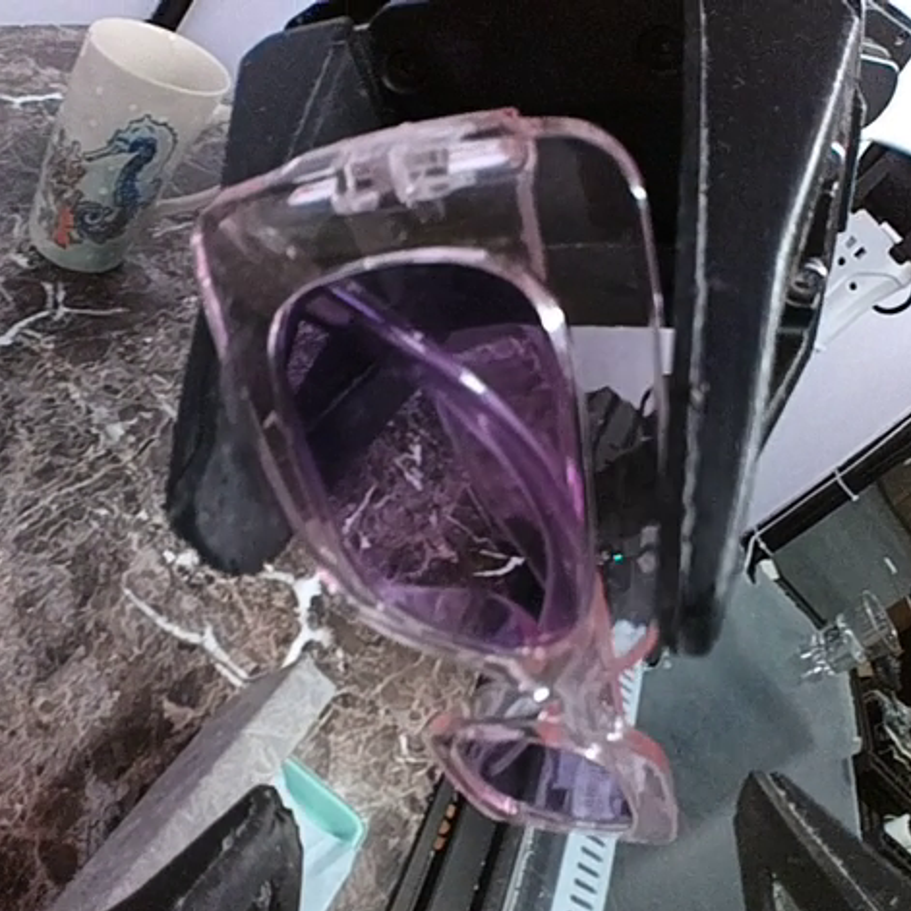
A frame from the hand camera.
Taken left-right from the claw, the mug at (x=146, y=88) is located 0.187 m to the left.
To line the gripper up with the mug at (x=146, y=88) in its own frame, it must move 0.155 m up.
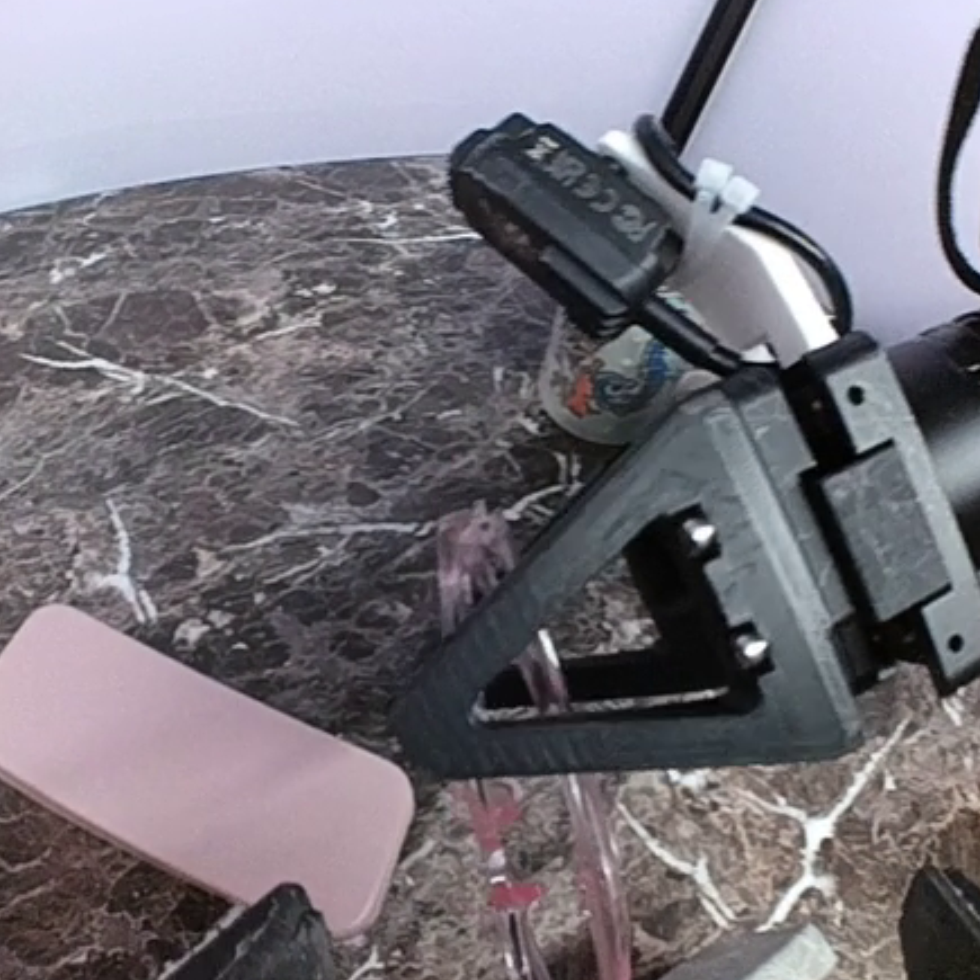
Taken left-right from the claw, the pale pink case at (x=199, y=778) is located 0.138 m to the left.
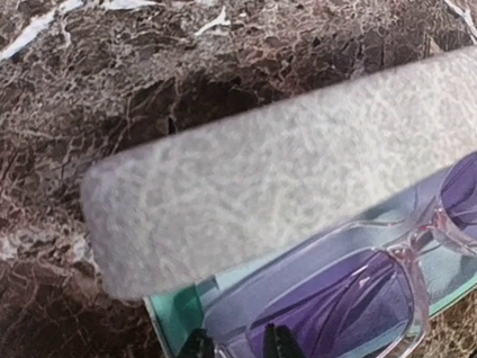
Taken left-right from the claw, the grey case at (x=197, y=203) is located 0.006 m to the left.
